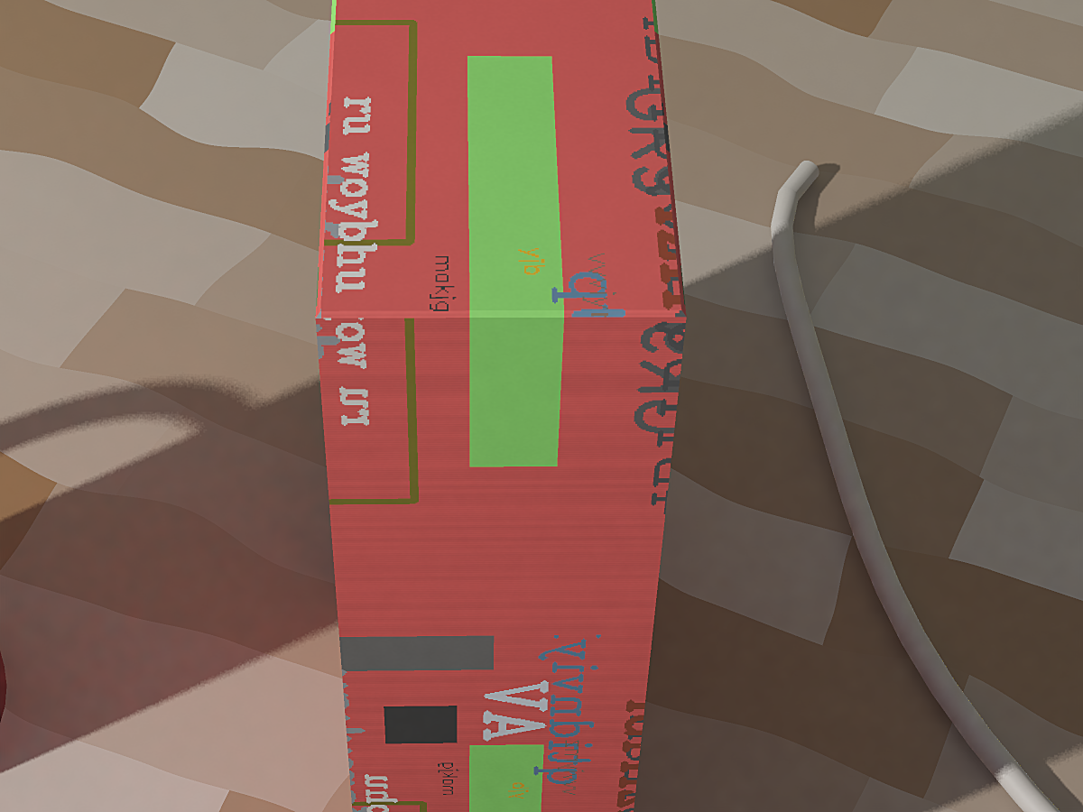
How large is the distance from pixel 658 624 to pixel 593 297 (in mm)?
229

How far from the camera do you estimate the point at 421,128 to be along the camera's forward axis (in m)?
0.379

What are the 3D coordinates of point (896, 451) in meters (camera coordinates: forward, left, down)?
(0.610, -0.097, 0.012)

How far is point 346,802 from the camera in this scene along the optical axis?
533mm

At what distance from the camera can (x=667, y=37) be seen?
0.724 meters

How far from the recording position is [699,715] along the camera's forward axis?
552 mm

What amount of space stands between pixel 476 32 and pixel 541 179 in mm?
39

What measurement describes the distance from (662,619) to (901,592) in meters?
0.061

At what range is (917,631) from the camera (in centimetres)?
56.2

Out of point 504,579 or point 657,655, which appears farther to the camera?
point 657,655

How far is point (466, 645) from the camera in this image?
1.374ft

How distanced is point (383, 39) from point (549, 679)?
126 mm

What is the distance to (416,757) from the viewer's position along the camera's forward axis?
1.468ft

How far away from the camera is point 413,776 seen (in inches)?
17.82

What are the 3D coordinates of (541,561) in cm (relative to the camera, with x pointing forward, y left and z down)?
(40.0, 0.0, 2.8)

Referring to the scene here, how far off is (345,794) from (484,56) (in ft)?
0.700

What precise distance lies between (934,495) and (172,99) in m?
0.270

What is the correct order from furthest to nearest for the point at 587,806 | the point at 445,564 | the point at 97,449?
the point at 97,449, the point at 587,806, the point at 445,564

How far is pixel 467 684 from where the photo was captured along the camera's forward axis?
428 millimetres

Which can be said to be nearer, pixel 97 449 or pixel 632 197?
pixel 632 197

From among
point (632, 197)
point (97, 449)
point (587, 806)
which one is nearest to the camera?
point (632, 197)

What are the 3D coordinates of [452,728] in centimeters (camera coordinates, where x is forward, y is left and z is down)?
(44.0, 1.8, 6.4)

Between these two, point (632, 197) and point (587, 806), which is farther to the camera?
point (587, 806)
